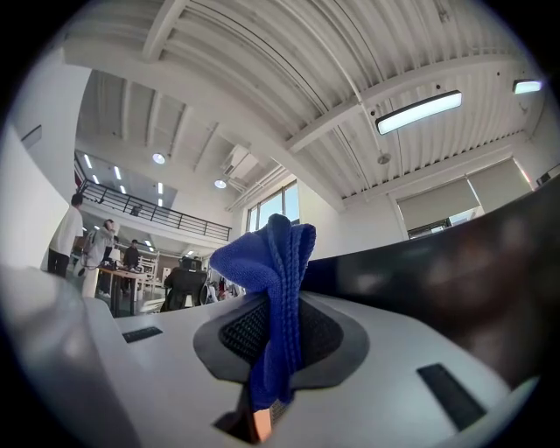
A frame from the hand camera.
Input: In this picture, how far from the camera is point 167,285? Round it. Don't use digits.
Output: One hundred forty-six centimetres
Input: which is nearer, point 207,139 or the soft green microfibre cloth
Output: No soft green microfibre cloth in view
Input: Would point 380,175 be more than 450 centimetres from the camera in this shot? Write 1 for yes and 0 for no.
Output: 0
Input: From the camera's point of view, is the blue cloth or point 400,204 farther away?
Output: Point 400,204
